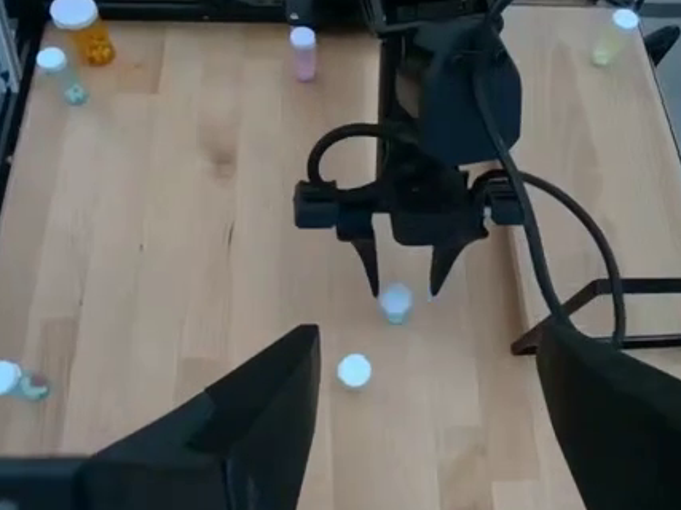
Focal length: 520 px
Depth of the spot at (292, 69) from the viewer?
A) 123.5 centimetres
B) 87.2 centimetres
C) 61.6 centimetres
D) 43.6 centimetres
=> C
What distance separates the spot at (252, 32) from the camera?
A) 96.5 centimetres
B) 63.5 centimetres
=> B
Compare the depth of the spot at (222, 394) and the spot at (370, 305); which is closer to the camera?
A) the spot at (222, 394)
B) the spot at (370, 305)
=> A
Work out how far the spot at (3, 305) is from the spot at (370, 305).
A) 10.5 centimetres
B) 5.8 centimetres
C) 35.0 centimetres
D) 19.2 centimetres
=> C
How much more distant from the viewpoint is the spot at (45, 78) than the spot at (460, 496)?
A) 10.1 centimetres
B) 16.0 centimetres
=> B
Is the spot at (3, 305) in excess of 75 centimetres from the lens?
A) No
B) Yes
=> A
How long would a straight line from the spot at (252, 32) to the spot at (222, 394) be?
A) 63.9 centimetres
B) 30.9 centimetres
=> A
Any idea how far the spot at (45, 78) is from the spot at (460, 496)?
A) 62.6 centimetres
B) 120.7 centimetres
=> A
